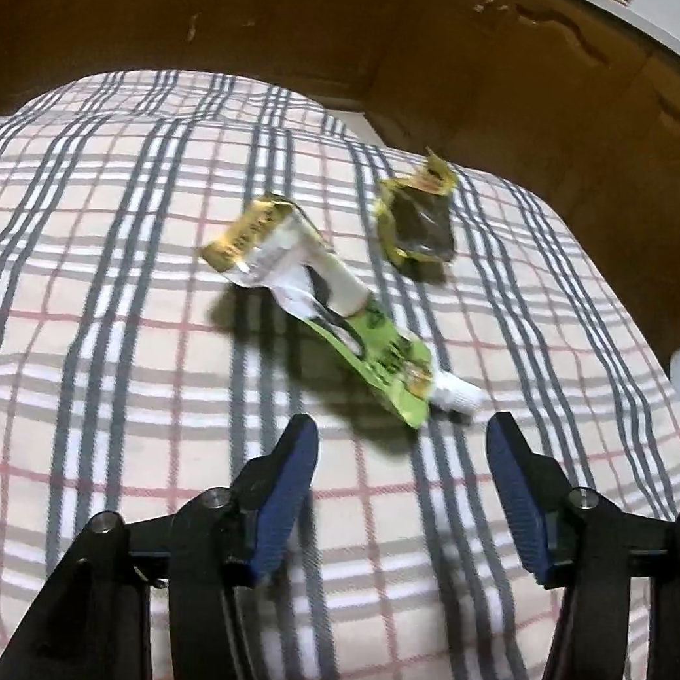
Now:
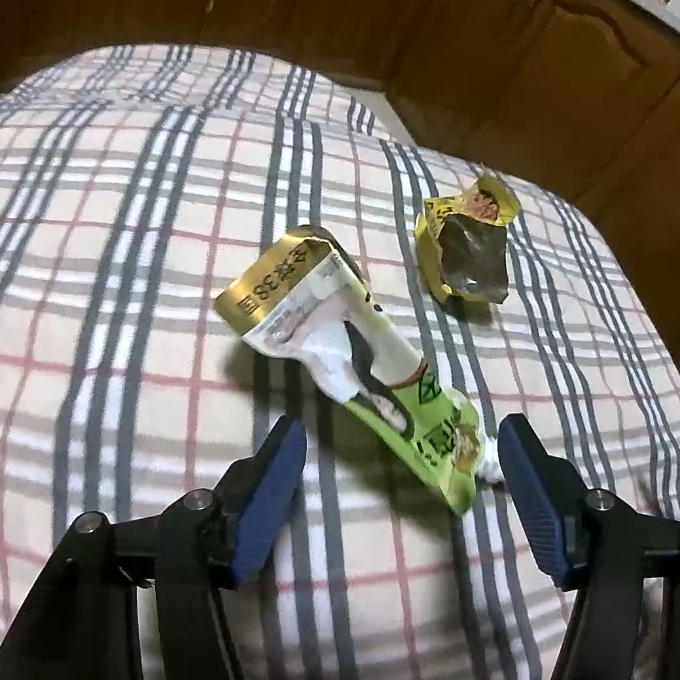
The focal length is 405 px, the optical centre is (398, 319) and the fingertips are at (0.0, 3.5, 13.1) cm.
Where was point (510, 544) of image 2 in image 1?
[471, 471]
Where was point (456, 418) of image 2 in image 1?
[405, 347]
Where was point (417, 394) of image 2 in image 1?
[367, 320]
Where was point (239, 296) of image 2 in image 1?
[221, 248]
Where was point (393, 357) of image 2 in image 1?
[345, 290]
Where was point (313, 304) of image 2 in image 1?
[280, 252]
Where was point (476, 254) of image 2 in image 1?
[429, 227]
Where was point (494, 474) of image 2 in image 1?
[446, 400]
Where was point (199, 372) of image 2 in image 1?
[189, 318]
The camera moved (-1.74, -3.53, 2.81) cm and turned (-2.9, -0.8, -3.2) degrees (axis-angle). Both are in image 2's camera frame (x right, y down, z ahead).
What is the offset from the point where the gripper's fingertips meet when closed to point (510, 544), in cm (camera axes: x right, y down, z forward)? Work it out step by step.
Same point in image 1: (471, 471)
Lens distortion: too large to triangulate
Depth ≈ 15.6 cm
Right of the camera ≈ 5.1 cm
Down from the camera ≈ 10.1 cm
From the fingertips = (right, down, depth) - fingertips = (5.1, 10.1, 15.6) - (0.0, 3.5, 13.1) = (5.1, 6.6, 2.5) cm
Between the fingers? no
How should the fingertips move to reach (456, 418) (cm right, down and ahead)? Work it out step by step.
Same point in image 1: (405, 347)
Lens distortion: small
Corrected for the turn = (405, 347) rotated by (2.9, 0.8, 3.2) degrees = (410, 327)
Shift in y = 327 - 418 = -91 px
Pixels from centre = 327 - 319 = 8 px
Depth = (focal length * move down - pixels from centre * move ahead) / shift = (405 * (-3.53) - 8 * 2.81) / (-91) = (-1429.65 - 22.48) / (-91) = -1452.13 / (-91) = 16.0 cm
Right of the camera ≈ 2.4 cm
Down from the camera ≈ 4.0 cm
From the fingertips = (right, down, depth) - fingertips = (2.4, 4.0, 16.0) - (0.0, 3.5, 13.1) = (2.4, 0.5, 2.9) cm
Between the fingers? no
